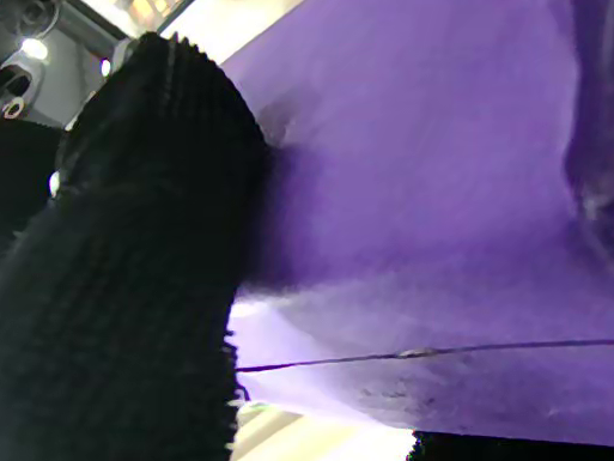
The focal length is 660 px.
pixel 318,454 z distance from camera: 24.2 in
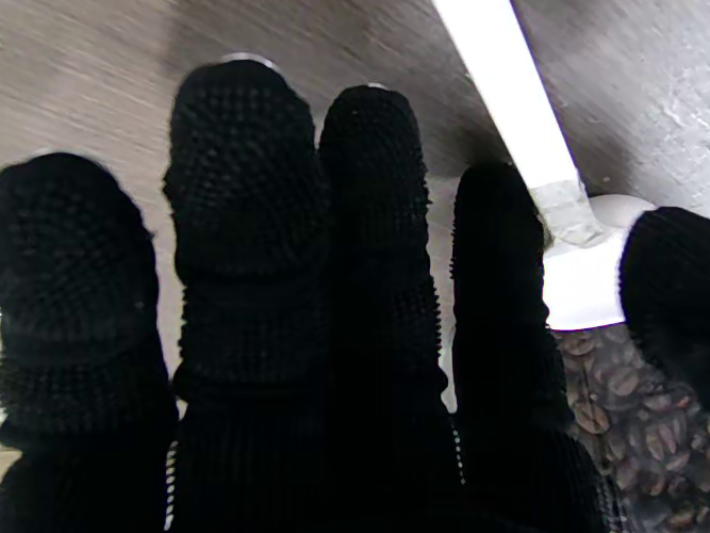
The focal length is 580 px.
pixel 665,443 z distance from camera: 7.2 in
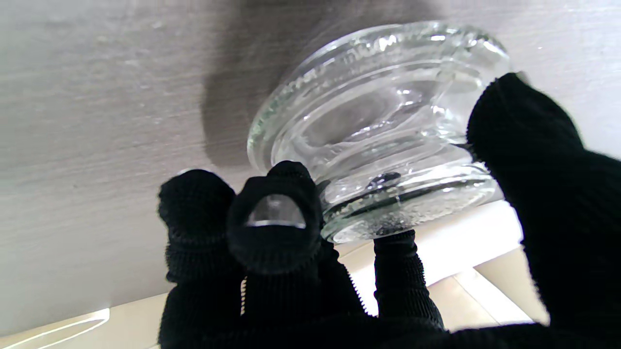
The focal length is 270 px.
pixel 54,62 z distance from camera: 2.5 in
